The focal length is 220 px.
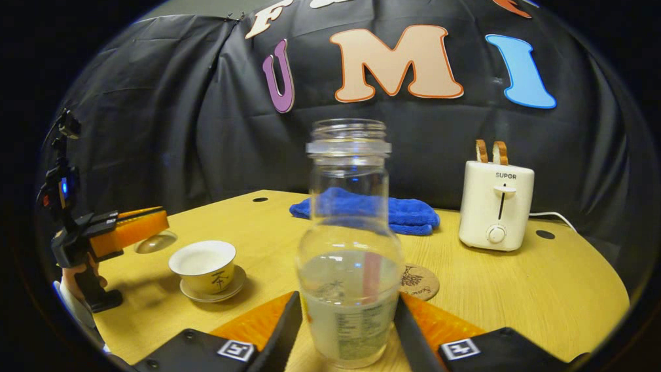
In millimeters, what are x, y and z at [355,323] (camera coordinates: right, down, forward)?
(11, 80, 86)

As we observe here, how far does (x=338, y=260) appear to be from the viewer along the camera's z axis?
0.290 feet

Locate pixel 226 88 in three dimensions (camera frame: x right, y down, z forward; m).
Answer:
(-0.580, -0.620, 0.923)

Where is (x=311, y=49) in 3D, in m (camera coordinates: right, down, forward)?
(-0.087, -0.586, 0.624)

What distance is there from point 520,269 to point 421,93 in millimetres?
514

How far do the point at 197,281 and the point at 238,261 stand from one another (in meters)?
0.12

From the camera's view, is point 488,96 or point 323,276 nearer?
point 323,276

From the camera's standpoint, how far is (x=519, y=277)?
0.559ft

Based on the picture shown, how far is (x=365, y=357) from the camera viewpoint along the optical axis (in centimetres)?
9.4

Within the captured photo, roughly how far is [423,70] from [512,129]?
0.965ft

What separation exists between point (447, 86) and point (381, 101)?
0.20 m

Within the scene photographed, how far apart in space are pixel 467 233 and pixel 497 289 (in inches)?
5.37

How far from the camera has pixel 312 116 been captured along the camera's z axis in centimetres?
69.2

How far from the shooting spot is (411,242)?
0.34 metres

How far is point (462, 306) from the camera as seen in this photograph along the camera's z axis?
0.16 m

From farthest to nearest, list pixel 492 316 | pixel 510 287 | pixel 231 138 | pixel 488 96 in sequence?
1. pixel 231 138
2. pixel 488 96
3. pixel 510 287
4. pixel 492 316

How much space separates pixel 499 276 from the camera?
0.19 m

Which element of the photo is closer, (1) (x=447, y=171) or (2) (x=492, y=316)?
(2) (x=492, y=316)

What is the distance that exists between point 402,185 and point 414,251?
0.31 metres

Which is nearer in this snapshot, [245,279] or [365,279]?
[365,279]

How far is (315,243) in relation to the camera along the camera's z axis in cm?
9.6

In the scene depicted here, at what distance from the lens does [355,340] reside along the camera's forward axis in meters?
0.09

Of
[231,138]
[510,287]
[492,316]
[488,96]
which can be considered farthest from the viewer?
[231,138]
